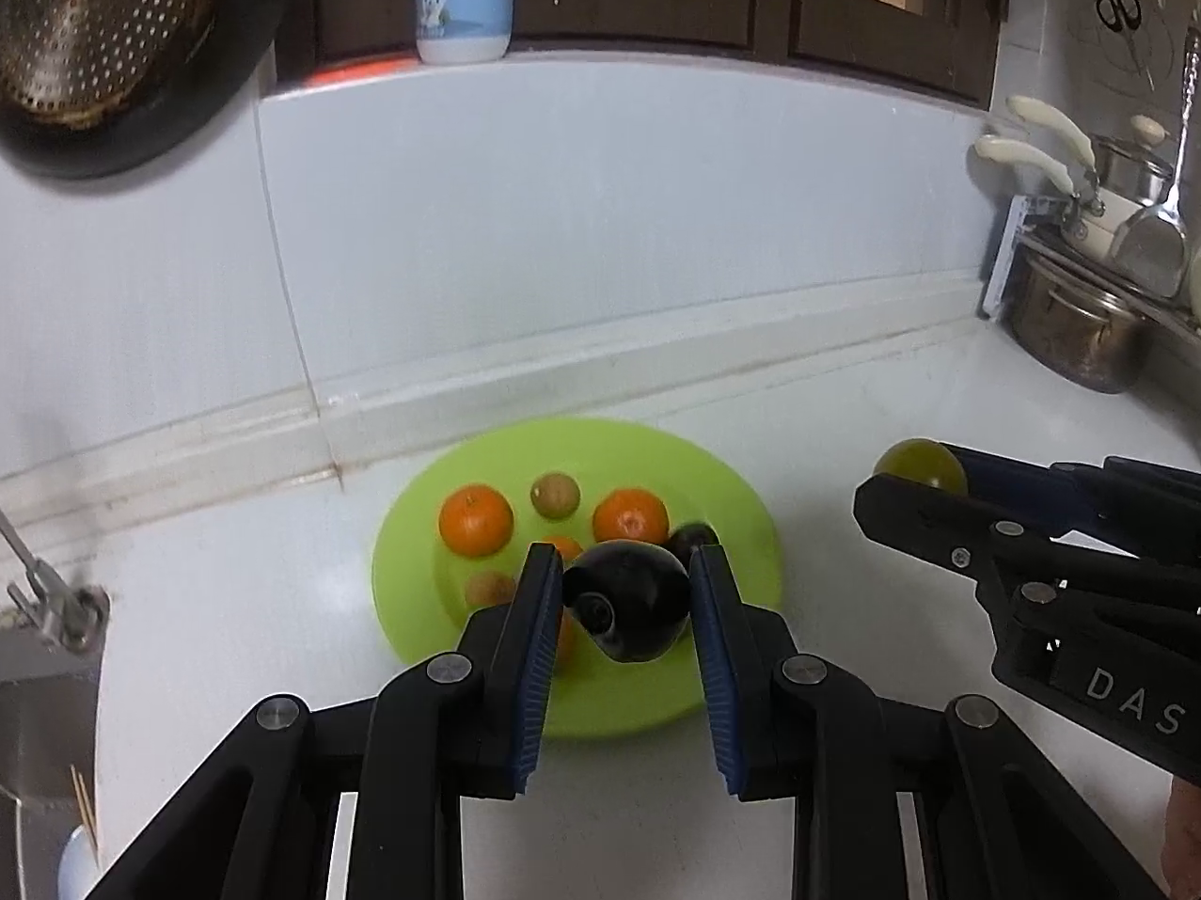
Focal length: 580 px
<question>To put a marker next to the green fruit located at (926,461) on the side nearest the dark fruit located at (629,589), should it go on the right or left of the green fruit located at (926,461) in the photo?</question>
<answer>left</answer>
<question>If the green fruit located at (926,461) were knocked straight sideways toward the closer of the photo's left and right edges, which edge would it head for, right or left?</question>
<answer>right</answer>
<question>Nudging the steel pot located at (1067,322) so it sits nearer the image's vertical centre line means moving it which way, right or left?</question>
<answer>left</answer>
